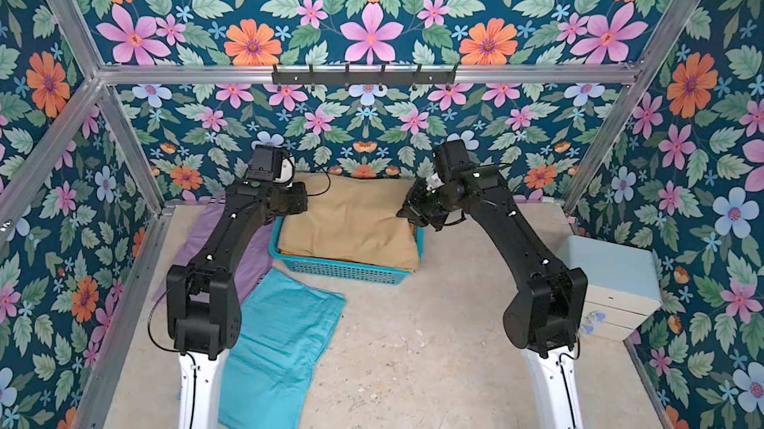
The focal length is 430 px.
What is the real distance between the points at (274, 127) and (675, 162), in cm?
88.4
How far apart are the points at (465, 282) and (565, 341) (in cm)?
42.7
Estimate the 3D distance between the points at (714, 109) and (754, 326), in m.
0.39
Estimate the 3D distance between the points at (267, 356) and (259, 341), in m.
0.04
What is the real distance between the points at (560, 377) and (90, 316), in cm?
95.3
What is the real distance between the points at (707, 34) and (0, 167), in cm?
128.1
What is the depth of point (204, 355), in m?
0.63
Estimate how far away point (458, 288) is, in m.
1.05
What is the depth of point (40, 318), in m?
0.82
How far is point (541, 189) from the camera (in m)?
1.24
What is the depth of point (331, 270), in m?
1.02
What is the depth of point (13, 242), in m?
0.75
